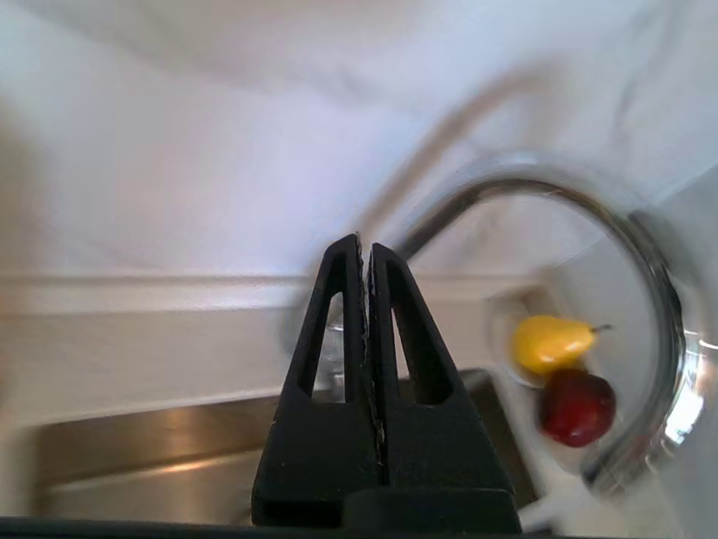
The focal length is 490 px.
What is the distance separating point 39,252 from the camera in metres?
0.335

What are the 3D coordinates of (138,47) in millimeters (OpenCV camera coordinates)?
(-110, -111, 237)

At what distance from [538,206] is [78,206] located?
428 mm

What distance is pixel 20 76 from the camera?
0.227m

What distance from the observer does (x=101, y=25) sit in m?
0.221

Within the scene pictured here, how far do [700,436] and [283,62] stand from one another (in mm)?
594

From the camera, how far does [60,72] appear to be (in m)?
0.233

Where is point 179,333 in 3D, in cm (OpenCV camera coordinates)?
(-16.9, 6.0, 44.7)

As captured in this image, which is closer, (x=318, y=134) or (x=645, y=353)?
(x=318, y=134)

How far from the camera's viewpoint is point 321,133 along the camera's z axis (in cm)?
32.9

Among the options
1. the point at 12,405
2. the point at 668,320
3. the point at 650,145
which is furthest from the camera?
the point at 650,145

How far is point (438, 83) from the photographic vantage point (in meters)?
0.327

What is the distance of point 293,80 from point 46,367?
11.82 inches

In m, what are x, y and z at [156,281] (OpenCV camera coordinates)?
(-0.177, 0.010, 0.413)

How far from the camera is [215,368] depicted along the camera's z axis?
1.474 feet

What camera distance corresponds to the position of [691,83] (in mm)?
423

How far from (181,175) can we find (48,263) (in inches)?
5.16

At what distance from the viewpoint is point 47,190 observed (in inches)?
11.50

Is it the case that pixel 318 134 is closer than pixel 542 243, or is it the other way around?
pixel 318 134

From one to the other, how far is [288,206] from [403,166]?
0.311ft

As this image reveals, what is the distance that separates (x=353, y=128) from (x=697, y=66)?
279 millimetres

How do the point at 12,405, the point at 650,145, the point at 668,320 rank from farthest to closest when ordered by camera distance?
the point at 650,145, the point at 12,405, the point at 668,320

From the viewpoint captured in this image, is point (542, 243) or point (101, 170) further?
point (542, 243)
